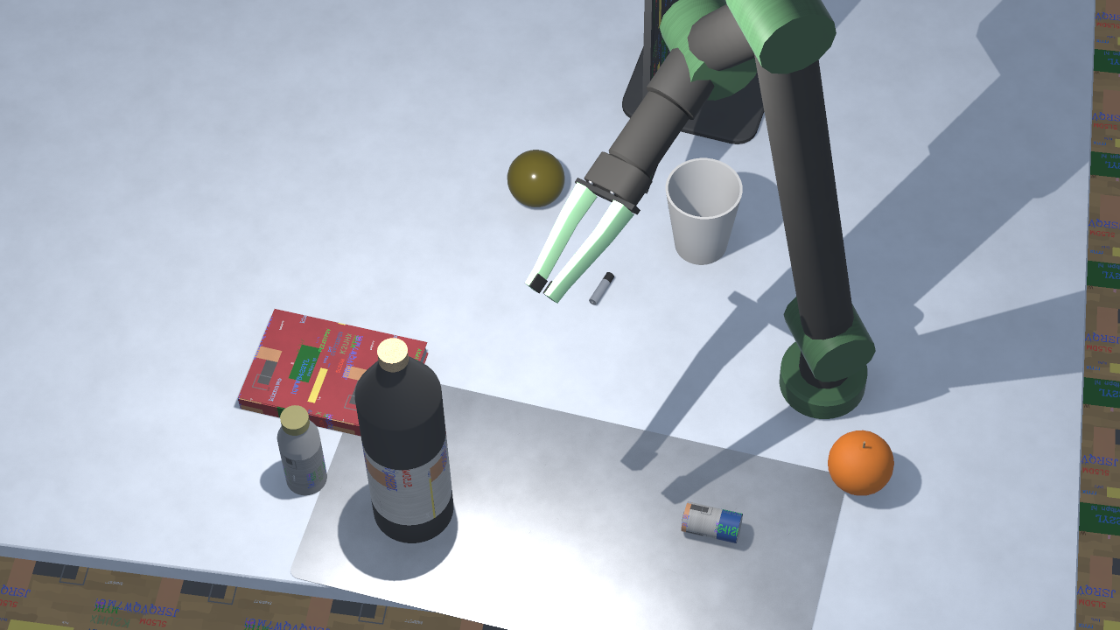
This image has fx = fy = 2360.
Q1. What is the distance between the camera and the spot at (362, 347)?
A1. 2.67 m

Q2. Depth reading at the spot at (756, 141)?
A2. 2.86 m

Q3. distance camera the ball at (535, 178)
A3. 2.76 m

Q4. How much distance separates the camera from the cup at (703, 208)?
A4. 2.77 m

